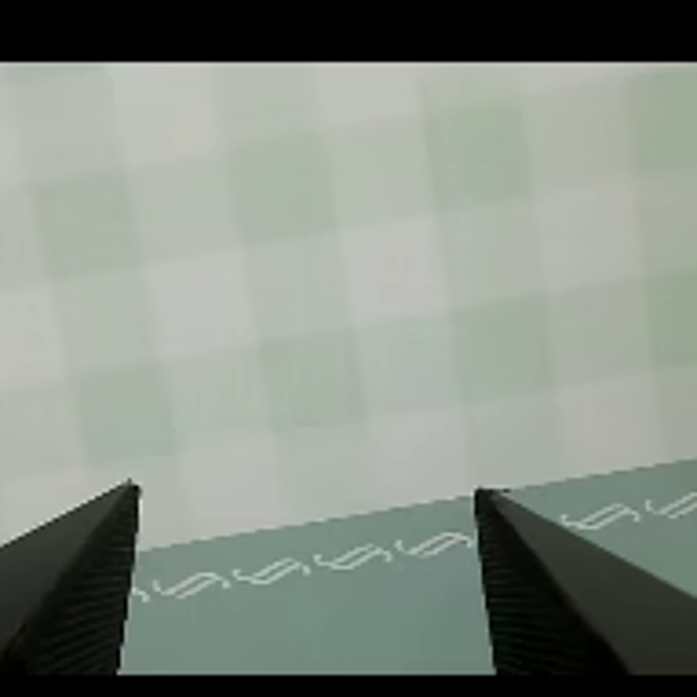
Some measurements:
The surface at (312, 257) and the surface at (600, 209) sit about 114mm from each other.
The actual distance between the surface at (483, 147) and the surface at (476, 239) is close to 35mm.
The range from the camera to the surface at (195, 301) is 350mm.
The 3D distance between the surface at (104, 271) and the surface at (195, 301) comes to 38mm.
